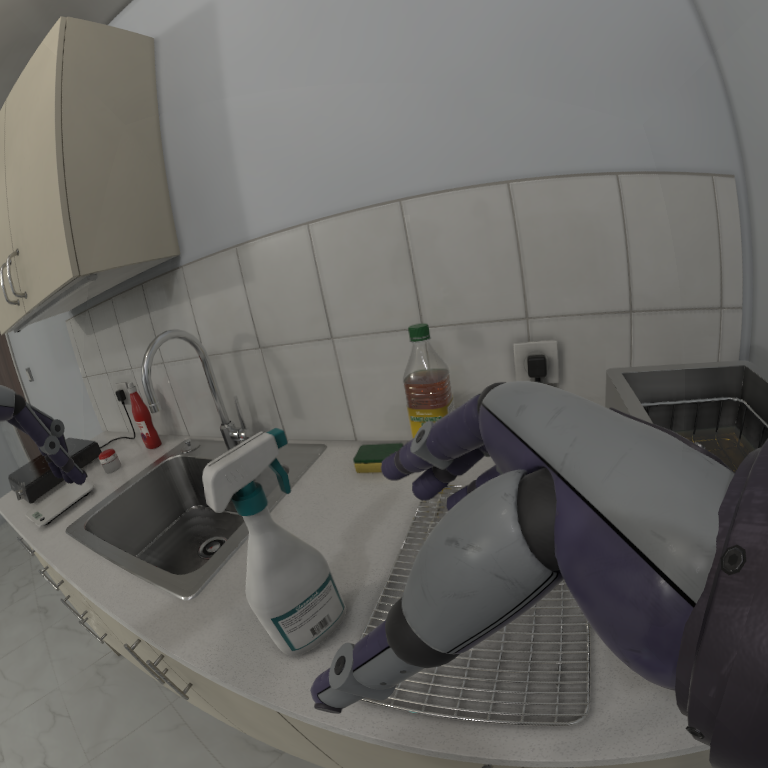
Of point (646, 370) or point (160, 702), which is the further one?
point (160, 702)

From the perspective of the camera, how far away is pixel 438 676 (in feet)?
1.068

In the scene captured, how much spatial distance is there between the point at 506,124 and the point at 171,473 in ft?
3.921

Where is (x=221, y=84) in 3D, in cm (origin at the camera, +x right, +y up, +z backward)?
(-39.0, 71.9, -66.5)

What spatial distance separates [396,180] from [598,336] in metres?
0.478

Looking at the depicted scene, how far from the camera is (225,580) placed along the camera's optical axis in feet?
1.687

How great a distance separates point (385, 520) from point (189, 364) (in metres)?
0.741

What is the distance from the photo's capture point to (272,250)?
785 millimetres

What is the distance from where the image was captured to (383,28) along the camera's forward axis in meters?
0.527

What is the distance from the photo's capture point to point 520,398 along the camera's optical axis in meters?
0.106

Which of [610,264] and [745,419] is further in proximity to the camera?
[610,264]

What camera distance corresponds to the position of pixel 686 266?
0.524m

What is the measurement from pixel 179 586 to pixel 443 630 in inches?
23.89

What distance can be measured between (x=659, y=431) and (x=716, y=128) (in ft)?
2.637

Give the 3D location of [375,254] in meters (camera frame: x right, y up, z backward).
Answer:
(-0.017, 0.252, -0.718)

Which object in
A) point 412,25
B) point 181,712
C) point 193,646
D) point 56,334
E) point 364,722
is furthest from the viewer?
point 56,334

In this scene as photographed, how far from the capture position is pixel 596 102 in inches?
18.69

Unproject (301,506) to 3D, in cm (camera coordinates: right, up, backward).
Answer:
(-15.5, -23.1, -68.6)

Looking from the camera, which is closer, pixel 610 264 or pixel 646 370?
pixel 646 370

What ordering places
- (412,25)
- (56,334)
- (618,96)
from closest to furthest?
1. (618,96)
2. (412,25)
3. (56,334)

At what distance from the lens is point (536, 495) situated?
74 mm

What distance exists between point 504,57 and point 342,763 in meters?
1.472

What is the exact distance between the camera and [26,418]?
0.749ft
